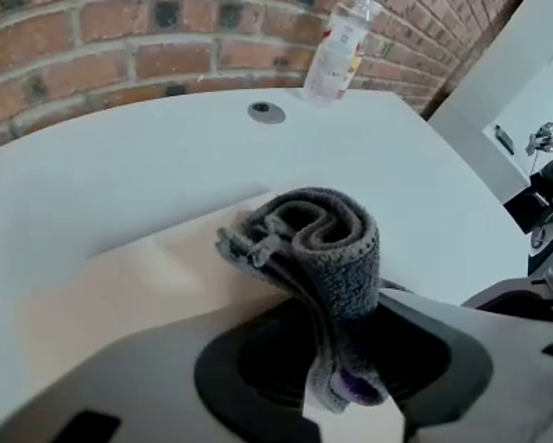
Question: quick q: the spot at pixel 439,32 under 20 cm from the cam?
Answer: no

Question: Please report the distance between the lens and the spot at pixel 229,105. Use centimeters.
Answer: 29.3

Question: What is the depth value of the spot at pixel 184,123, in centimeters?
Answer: 26.0

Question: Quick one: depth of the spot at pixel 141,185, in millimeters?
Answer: 211

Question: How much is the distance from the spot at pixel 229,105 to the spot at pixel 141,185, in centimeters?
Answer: 17.2

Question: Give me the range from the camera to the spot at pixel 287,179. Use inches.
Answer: 9.9

